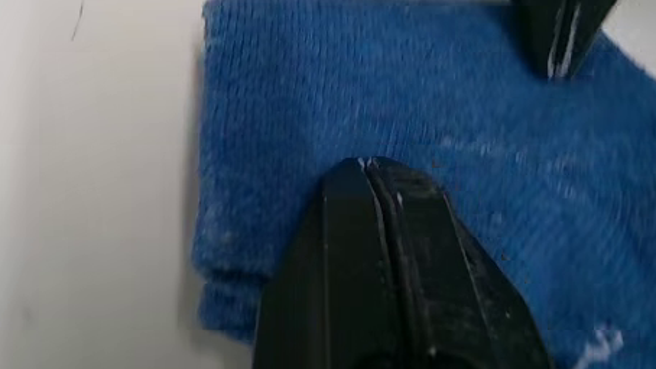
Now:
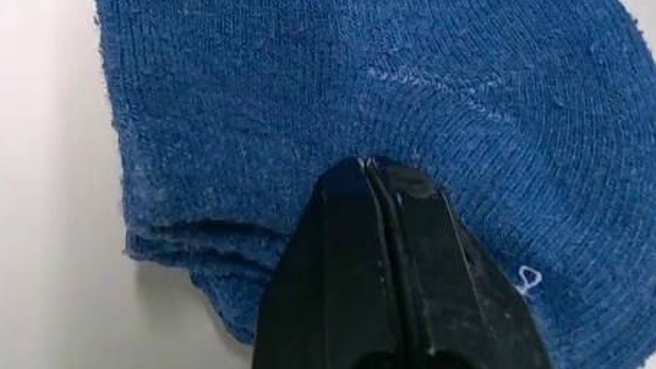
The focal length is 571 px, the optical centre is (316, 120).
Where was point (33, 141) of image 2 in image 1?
[96, 214]
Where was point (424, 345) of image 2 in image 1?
on the gripper
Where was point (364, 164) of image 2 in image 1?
on the gripper
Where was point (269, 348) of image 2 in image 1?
on the gripper
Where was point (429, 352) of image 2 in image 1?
on the gripper
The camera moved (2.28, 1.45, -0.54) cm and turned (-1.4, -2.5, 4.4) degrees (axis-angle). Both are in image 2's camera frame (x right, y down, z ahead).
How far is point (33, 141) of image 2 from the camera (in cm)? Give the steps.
Same point in image 1: (96, 214)
Lens distortion: small
Corrected for the turn = (96, 214) rotated by (1.4, 2.5, -4.4) degrees = (132, 214)
Parallax in x = 132 - 33 = 99 px
Pixels from centre = 132 - 316 = -184 px
Depth = (focal length * move right - pixels from centre * move ahead) / parallax = (571 * 2.28 - (-184) * (-0.54)) / 99 = (1301.88 - 99.36) / 99 = 1202.52 / 99 = 12.1 cm
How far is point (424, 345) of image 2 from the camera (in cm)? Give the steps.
Same point in image 1: it moves with the camera, so can't triangulate
Depth by eye ≈ 5.7 cm
